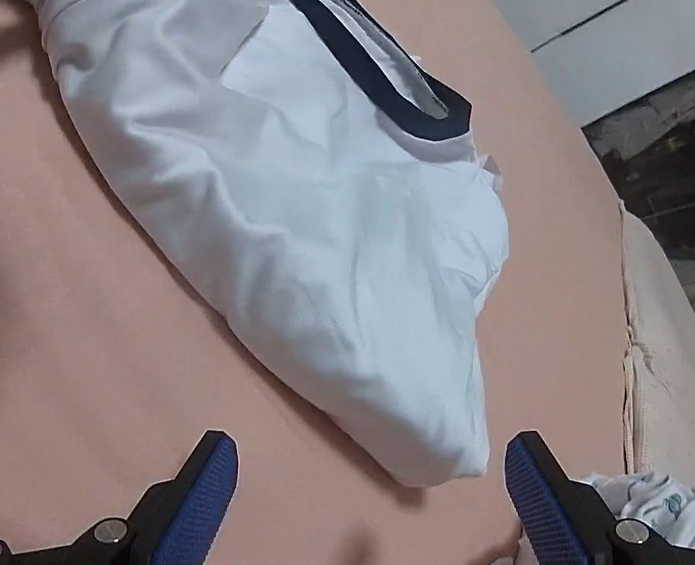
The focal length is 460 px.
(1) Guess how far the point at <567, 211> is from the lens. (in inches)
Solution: It's 21.9 in away.
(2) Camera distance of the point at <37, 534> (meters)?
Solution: Looks like 0.089 m.
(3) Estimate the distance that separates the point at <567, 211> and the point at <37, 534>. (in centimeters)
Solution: The distance is about 61.3 cm.
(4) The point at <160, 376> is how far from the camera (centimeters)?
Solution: The point at <160, 376> sits about 13.5 cm away.
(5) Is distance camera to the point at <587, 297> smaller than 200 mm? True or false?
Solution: False
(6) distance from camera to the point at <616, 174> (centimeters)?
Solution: Roughly 167.2 cm from the viewpoint.
